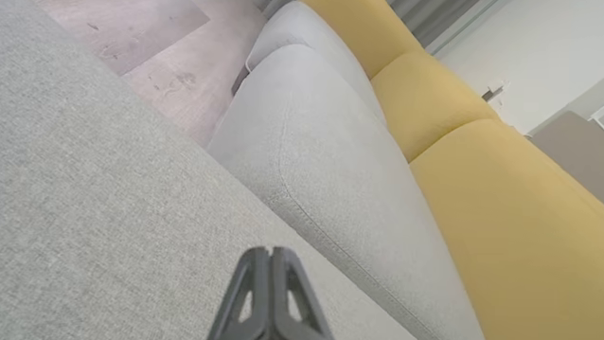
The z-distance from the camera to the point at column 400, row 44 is 2687 millimetres.
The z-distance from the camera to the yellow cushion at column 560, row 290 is 876 millimetres.
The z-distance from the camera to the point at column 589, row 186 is 1478 millimetres.
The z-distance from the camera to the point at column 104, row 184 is 238 millimetres.
